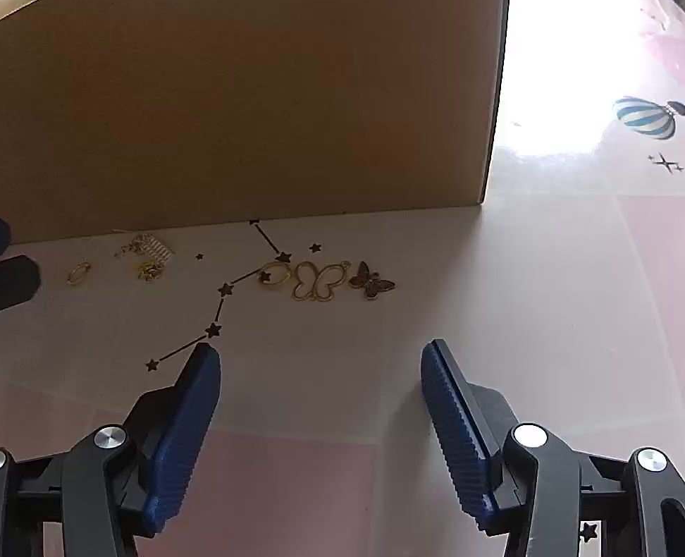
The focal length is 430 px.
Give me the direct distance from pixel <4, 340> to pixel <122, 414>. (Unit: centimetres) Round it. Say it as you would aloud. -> eight centimetres
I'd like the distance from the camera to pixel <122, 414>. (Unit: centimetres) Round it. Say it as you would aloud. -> twelve centimetres
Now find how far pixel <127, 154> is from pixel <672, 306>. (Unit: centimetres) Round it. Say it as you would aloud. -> nineteen centimetres
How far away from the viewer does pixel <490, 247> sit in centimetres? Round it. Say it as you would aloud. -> fourteen centimetres
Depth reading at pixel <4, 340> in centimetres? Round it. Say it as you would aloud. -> fourteen centimetres
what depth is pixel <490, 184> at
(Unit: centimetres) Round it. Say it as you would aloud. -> fifteen centimetres
